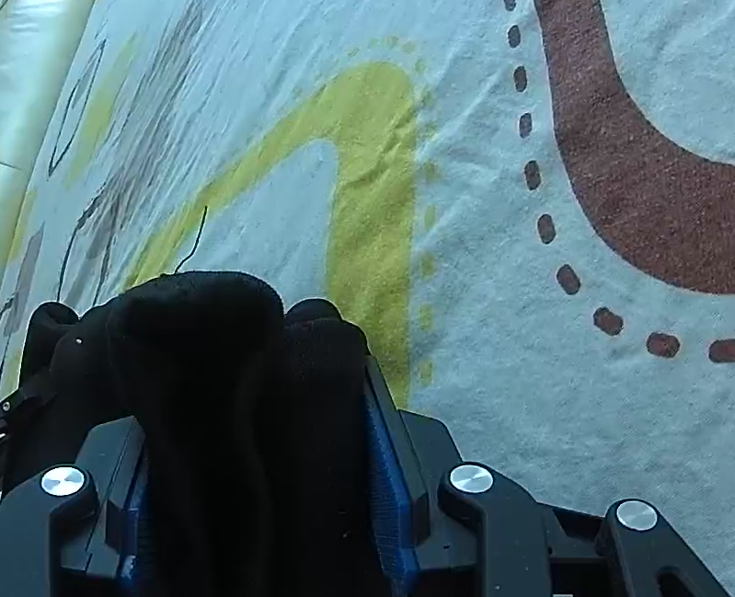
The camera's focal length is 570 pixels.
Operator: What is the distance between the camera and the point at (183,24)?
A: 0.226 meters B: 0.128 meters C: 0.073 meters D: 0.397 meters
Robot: D
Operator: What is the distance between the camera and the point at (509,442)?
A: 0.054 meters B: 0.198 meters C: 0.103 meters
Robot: C
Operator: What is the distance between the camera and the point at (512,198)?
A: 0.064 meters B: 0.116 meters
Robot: B
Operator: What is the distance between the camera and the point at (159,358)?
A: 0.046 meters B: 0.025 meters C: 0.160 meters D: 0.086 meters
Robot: D
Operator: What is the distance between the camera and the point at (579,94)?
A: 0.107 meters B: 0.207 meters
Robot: A
